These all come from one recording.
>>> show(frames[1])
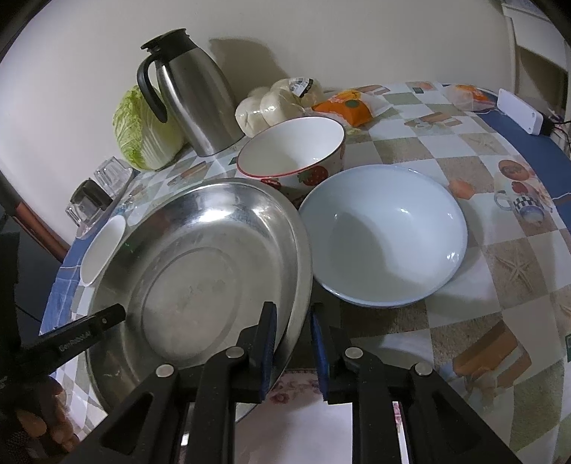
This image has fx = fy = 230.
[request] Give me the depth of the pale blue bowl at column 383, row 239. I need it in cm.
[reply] Roughly 17 cm from the viewpoint.
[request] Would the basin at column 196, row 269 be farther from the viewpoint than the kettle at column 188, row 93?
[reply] no
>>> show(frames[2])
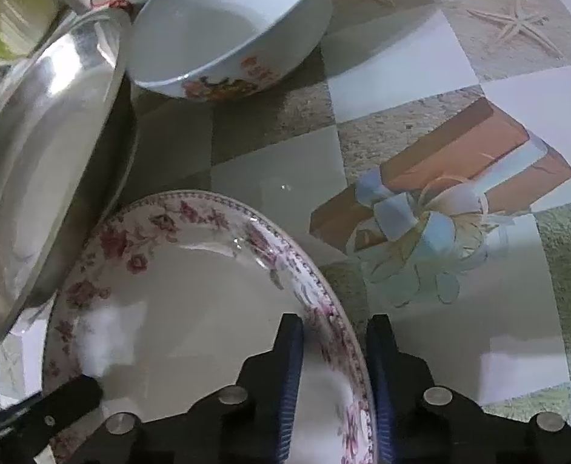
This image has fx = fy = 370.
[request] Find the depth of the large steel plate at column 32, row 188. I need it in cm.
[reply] 24 cm, roughly.
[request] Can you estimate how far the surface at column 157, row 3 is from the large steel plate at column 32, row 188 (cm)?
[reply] About 17 cm, straight-line.
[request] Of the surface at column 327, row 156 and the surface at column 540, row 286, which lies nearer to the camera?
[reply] That would be the surface at column 540, row 286.
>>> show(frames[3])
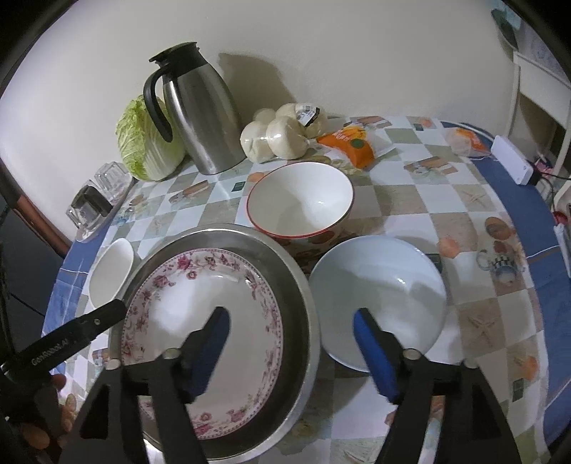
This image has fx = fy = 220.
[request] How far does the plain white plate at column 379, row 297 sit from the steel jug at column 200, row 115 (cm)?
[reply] That's roughly 39 cm.
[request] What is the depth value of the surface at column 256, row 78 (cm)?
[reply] Approximately 36 cm.
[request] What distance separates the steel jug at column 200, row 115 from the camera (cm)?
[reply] Estimated at 31 cm.
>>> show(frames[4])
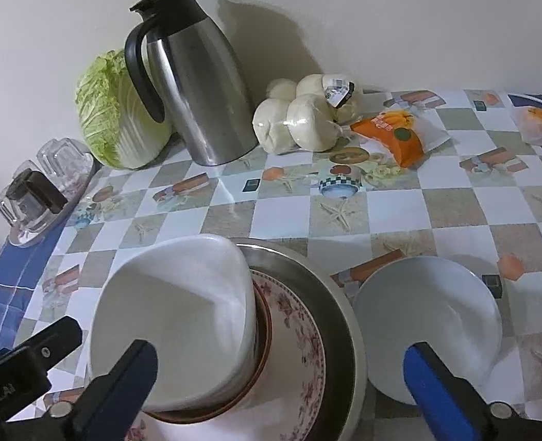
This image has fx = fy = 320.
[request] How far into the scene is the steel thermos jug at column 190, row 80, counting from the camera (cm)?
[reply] The camera is 39 cm from the steel thermos jug at column 190, row 80.
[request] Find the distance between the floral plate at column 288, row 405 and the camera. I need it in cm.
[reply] Maybe 20 cm.
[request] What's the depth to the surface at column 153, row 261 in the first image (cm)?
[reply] Its depth is about 22 cm.
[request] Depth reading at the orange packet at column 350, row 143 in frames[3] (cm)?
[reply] Looks like 30 cm.
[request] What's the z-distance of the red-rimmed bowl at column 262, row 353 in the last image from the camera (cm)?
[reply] Its depth is about 17 cm.
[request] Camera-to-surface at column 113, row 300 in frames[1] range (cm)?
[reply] Close to 19 cm.
